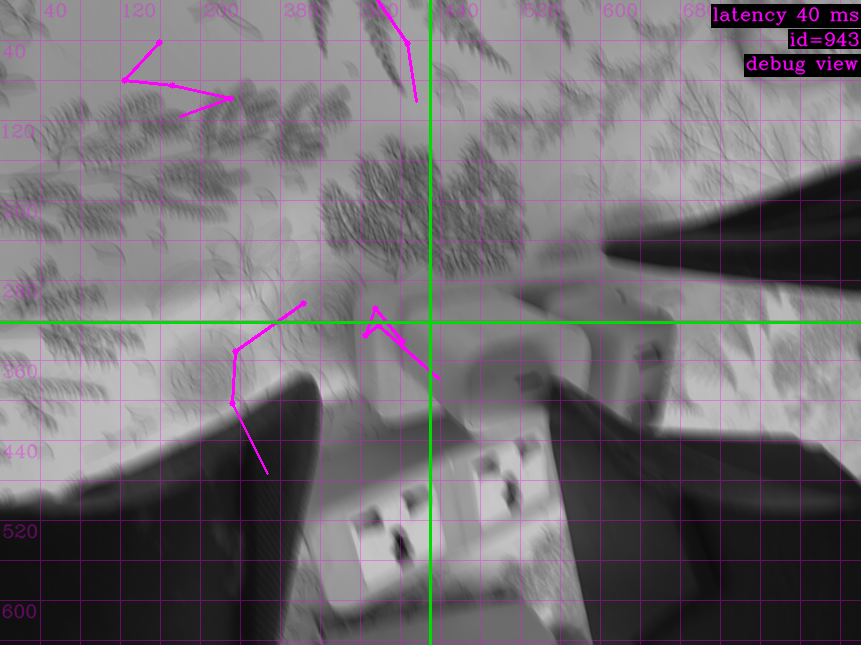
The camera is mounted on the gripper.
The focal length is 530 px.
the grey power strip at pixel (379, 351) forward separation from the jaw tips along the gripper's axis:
22 mm
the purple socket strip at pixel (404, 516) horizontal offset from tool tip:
Left by 9 mm
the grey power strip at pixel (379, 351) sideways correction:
Left by 16 mm
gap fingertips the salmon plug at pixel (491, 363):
22 mm
